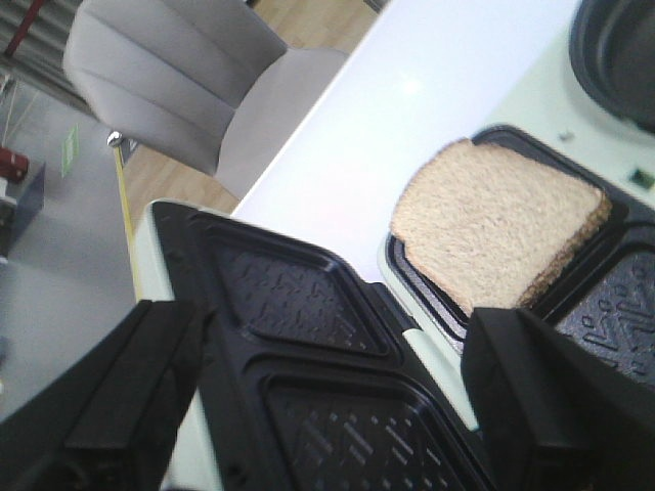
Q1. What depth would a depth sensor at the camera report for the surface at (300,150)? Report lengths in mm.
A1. 646

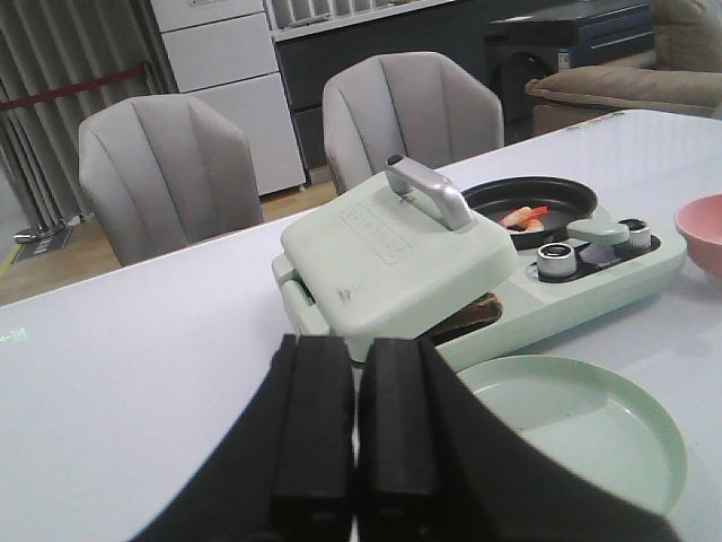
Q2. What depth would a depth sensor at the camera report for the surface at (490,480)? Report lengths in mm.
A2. 68

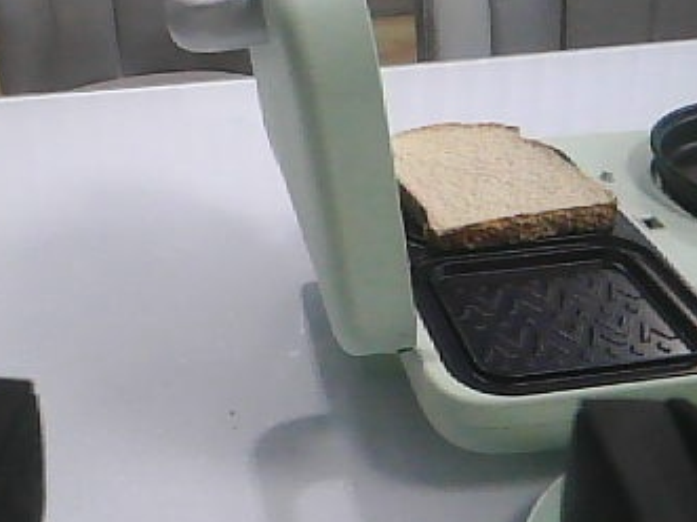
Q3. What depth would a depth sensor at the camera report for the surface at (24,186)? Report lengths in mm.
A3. 747

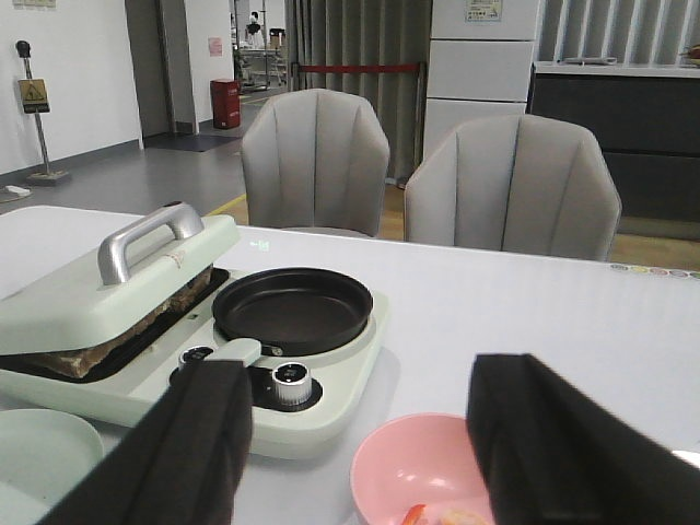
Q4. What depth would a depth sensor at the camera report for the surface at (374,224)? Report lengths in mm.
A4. 1798

